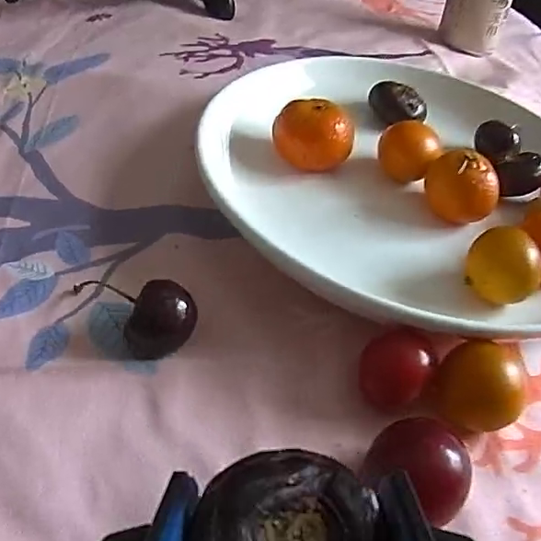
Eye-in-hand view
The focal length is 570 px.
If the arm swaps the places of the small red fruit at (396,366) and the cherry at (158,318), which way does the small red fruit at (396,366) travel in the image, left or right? left
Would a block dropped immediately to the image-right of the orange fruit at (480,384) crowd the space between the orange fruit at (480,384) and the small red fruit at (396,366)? no
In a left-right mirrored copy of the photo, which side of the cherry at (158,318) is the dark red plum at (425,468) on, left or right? left
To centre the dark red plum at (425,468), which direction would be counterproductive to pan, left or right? left
